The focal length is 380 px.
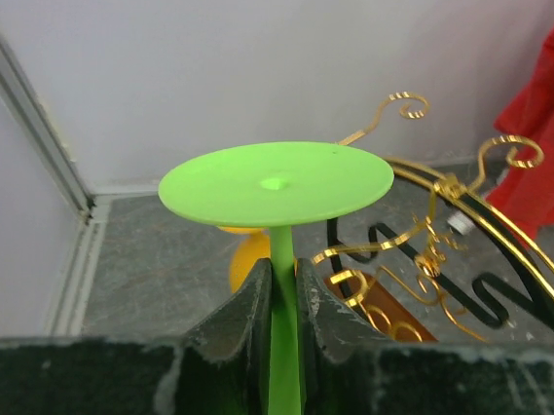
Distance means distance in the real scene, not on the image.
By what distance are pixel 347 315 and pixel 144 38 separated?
545mm

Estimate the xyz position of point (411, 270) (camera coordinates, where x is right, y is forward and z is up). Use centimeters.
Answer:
(20.3, 56.5, -9.5)

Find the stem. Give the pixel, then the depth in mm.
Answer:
(282, 275), 129 mm

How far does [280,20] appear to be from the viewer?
0.52 m

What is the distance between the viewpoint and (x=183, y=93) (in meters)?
0.59

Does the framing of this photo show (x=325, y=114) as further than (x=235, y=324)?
Yes

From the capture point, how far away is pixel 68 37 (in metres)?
0.52

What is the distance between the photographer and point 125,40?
529 mm

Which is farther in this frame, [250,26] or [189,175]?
[250,26]

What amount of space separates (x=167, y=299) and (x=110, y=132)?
29.4cm

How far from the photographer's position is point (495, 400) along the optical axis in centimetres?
2.9

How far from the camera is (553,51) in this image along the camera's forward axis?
0.40 meters

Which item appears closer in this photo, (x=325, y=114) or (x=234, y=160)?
(x=234, y=160)

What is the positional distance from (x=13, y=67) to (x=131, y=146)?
19.1 centimetres

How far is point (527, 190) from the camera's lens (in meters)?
0.51

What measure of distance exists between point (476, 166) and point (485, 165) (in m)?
0.02

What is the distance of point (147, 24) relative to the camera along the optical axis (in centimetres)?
51.5

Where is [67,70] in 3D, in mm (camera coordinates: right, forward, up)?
(-301, 555, 197)
